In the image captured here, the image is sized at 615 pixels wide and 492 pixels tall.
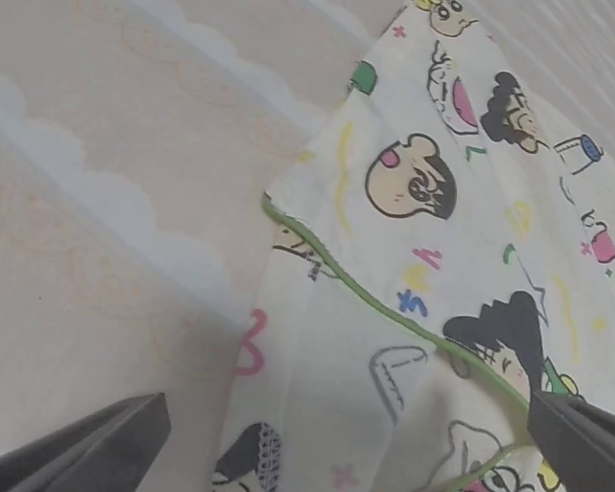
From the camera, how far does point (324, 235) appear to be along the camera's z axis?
0.13 meters

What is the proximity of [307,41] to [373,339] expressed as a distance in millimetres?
136

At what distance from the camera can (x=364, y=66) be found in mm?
175

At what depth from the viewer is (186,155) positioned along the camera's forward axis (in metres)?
0.13

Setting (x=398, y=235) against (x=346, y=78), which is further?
(x=346, y=78)

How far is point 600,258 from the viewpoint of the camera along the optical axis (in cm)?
20.2

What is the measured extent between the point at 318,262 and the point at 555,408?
80 mm

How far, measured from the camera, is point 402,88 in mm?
178

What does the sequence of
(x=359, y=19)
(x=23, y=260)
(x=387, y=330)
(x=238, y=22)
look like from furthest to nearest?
1. (x=359, y=19)
2. (x=238, y=22)
3. (x=387, y=330)
4. (x=23, y=260)

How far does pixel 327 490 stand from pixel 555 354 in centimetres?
11.7

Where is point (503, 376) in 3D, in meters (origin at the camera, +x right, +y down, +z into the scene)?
(0.069, 0.048, 0.128)

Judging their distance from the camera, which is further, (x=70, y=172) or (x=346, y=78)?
(x=346, y=78)

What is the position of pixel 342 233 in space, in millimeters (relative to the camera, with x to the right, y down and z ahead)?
(12, -4, 137)

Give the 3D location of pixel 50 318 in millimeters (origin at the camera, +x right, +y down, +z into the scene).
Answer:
(-69, 20, 97)

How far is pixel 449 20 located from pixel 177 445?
26.2 centimetres

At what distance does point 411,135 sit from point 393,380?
0.10 metres

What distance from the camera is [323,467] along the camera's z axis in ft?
0.34

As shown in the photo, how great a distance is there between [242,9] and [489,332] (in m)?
0.17

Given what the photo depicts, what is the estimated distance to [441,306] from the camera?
138 millimetres

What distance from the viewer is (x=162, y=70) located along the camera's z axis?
13.6cm

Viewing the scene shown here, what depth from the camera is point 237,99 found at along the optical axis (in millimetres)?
145

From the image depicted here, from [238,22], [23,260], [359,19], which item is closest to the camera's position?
[23,260]
